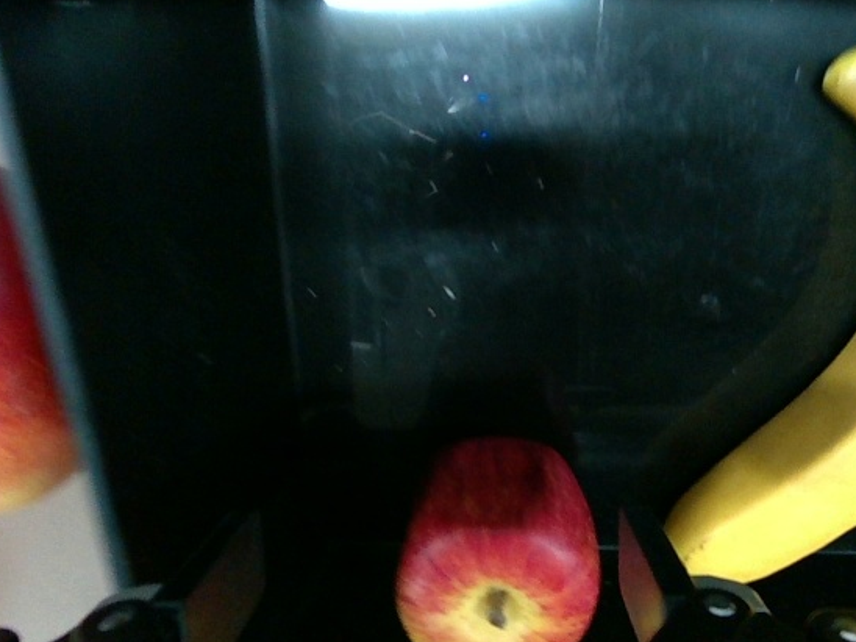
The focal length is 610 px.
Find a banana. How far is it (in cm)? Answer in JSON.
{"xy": [853, 413], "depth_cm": 19.6}
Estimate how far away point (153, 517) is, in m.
0.144
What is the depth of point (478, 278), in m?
0.212
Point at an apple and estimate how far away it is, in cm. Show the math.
Position in the image: (495, 569)
Edge pixels: (403, 549), (599, 549)
Size in pixels = 599 - 403 = 196 px
True size ≈ 6.1 cm
Depth = focal length * true size / size in pixels = 610 * 6.1 / 196 = 19.0 cm
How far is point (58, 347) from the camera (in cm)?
11.7
